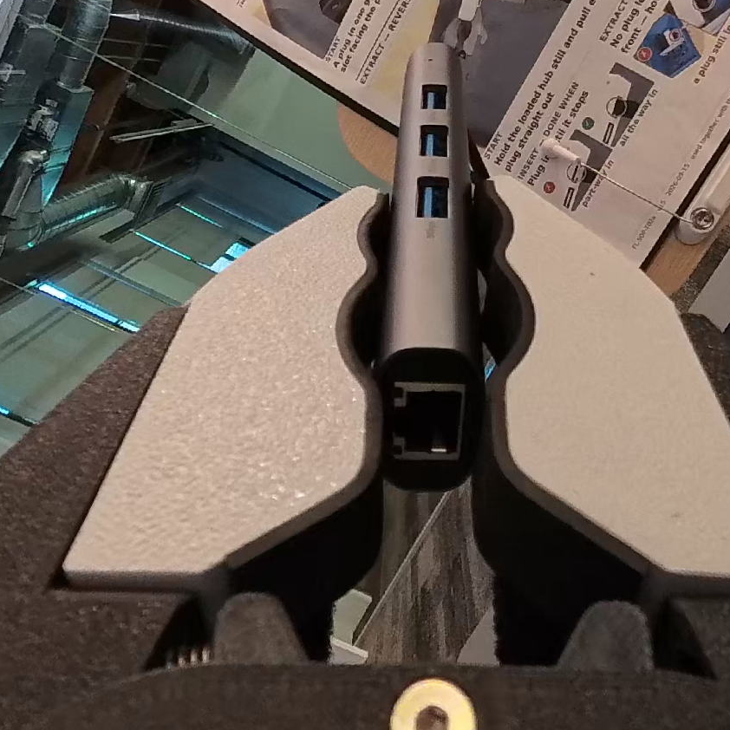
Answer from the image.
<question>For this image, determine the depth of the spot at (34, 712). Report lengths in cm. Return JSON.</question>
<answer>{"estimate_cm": 6.2}</answer>
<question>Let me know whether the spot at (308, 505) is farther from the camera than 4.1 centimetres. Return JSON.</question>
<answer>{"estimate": true}</answer>
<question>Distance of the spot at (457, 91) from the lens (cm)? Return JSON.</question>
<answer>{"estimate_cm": 14.6}</answer>
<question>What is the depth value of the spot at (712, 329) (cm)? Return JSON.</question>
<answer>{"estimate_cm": 8.8}</answer>
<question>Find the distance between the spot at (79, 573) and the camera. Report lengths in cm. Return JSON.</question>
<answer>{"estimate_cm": 7.0}</answer>
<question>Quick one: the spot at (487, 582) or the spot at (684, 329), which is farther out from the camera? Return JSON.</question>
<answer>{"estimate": "spot at (487, 582)"}</answer>
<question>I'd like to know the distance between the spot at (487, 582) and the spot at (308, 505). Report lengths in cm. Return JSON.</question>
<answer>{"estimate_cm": 256.6}</answer>
